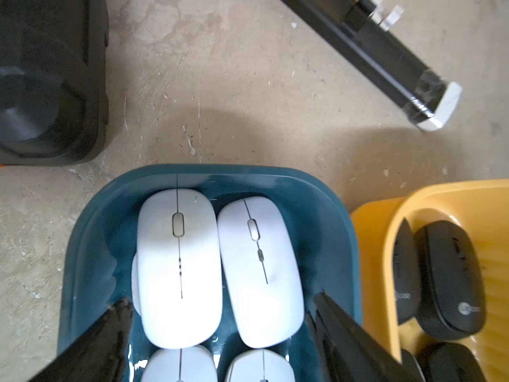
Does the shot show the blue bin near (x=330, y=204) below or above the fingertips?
above

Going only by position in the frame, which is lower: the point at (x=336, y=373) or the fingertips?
the point at (x=336, y=373)

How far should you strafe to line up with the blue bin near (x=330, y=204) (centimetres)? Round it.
right by 6

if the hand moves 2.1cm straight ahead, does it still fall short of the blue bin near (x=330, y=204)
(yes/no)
yes

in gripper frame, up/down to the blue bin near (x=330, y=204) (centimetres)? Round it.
up by 2

